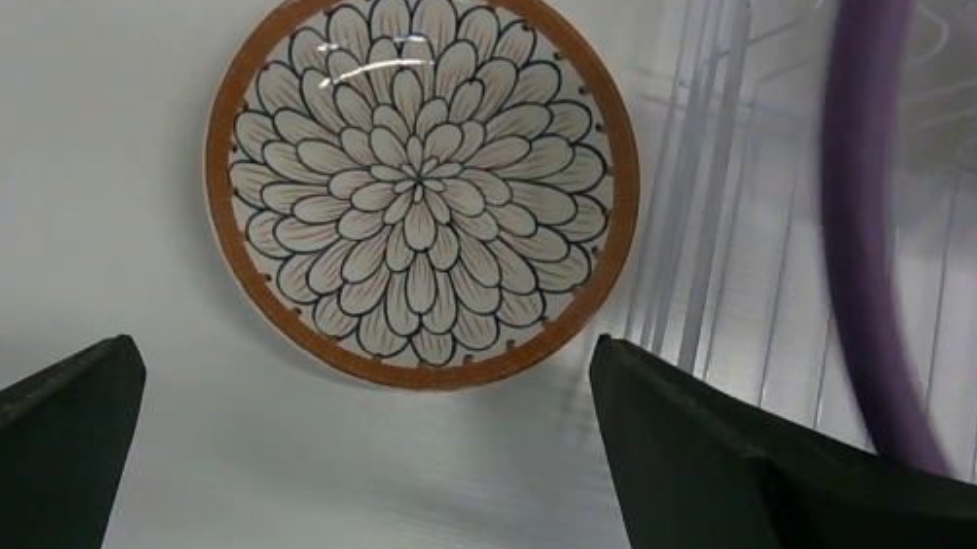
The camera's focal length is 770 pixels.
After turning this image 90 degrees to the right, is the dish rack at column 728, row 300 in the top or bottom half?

bottom

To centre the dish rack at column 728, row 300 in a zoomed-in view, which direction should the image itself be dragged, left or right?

left

